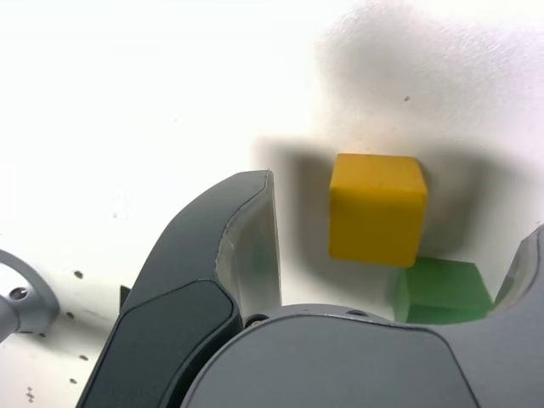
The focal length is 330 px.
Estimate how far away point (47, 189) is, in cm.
24.5
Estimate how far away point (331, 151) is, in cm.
17.8
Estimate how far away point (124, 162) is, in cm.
21.5
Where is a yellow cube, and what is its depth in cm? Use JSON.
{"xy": [378, 191], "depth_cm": 14.1}
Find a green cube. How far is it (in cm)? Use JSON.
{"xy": [437, 291], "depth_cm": 17.2}
